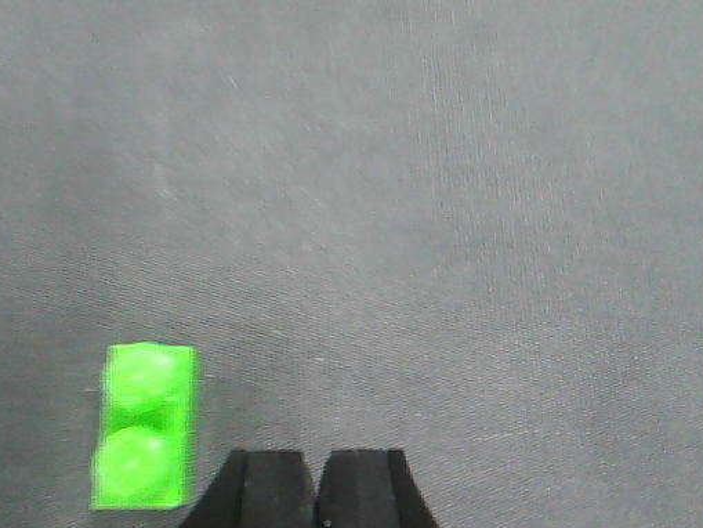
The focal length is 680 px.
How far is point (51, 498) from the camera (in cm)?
28.6
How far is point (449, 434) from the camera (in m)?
0.299
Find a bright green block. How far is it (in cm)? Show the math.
Position in the image: (149, 379)
Opposite edges: (140, 507), (148, 343)
Span in pixels = √((148 - 140)² + (507 - 343)²) = 164 px
Actual span ≈ 6.2 cm
Distance from the camera = focal length × actual span / span in pixels = 680 × 6.2 / 164 = 25.7 cm
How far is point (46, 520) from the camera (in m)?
0.283
